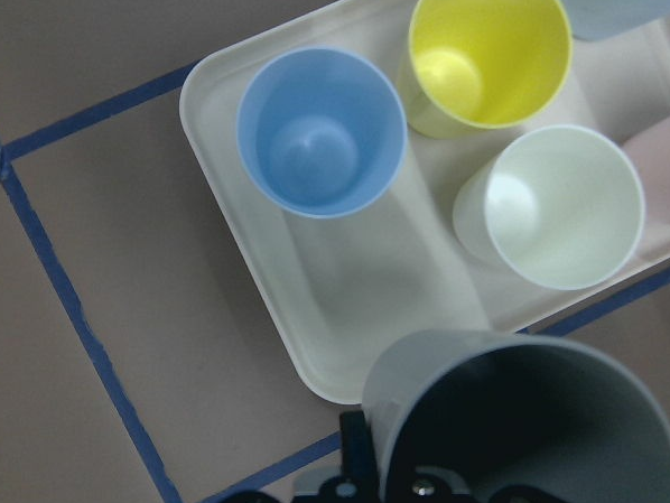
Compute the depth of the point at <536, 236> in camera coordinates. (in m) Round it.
0.30 m
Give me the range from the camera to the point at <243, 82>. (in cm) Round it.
30 cm
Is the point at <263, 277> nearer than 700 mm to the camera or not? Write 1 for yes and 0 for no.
1
